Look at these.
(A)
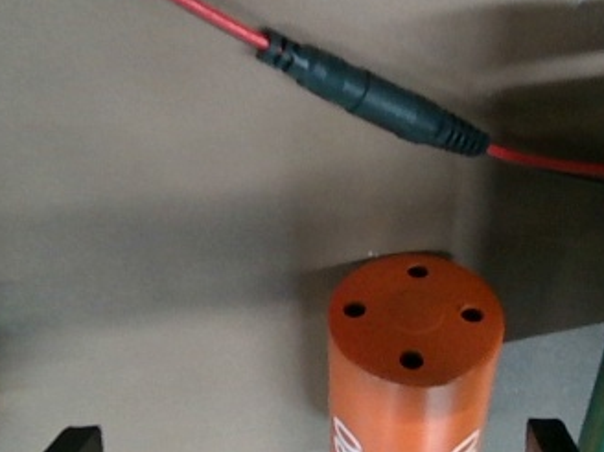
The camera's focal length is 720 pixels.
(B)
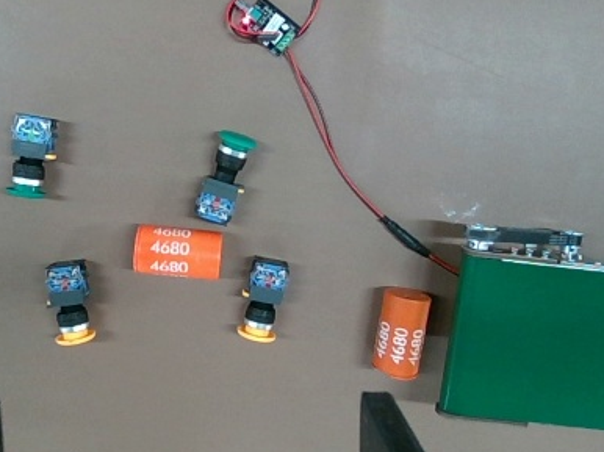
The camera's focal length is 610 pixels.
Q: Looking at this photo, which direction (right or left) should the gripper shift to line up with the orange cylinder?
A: left
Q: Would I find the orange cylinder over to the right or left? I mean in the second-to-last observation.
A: right
